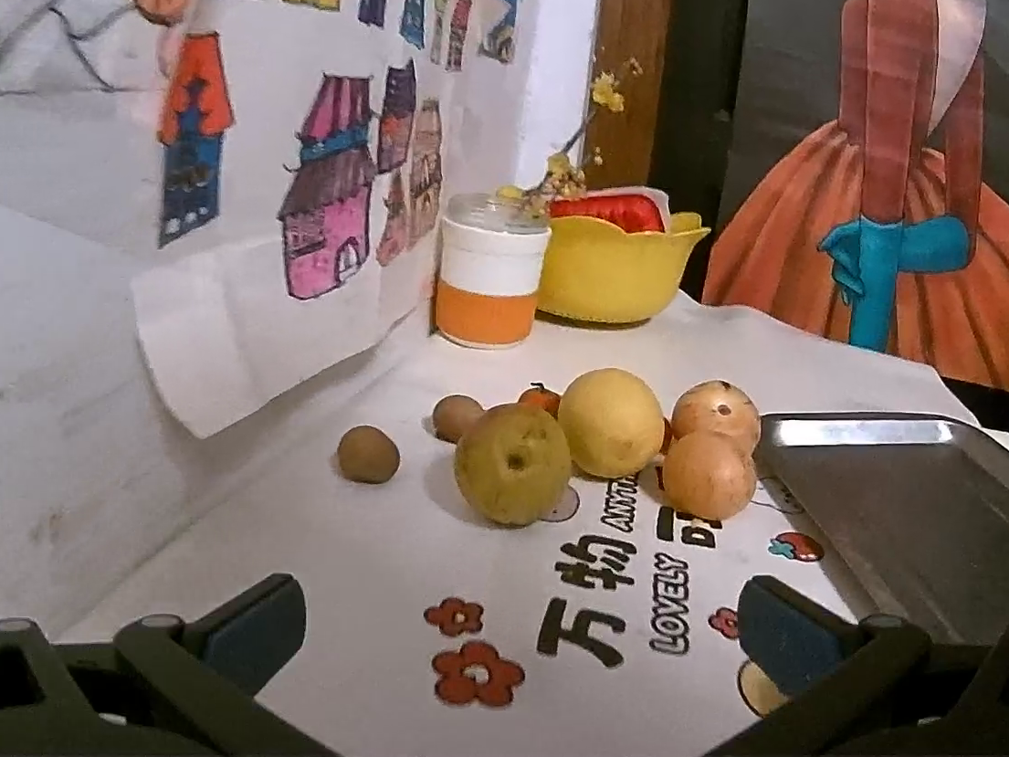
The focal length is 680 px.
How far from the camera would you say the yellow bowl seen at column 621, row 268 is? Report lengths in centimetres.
About 55.5 centimetres
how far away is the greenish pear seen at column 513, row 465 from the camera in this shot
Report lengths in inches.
About 11.0 inches
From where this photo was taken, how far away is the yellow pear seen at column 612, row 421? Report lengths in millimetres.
About 330 millimetres
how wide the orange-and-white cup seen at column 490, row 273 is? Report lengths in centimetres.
About 7.9 centimetres
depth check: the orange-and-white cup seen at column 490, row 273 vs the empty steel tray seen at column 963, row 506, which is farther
The orange-and-white cup
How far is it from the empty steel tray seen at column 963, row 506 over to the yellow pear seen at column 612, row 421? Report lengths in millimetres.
About 240 millimetres
